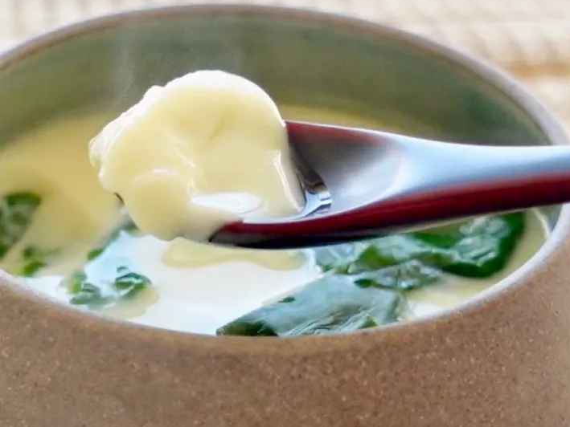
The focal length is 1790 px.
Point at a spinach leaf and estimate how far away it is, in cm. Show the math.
Position in the image: (433, 250)
Endpoints: (317, 263), (518, 239)
Apparent size = sqrt((518 - 317)**2 + (263 - 239)**2) = 202 px
Real size ~ 2.9 cm
Distance = focal length * real size / apparent size = 1790 * 2.9 / 202 = 25.7 cm
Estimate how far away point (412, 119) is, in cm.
28.0
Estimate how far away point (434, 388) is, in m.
0.210
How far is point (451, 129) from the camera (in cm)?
27.5
